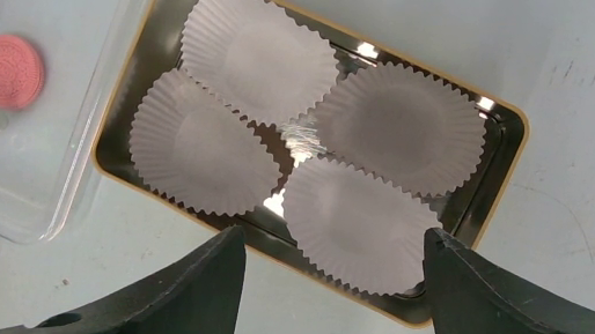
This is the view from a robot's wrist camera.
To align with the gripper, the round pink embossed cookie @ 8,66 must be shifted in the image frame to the right.
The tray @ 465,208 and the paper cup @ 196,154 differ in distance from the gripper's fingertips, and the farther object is the paper cup.
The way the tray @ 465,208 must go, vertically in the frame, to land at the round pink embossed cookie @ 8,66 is up.
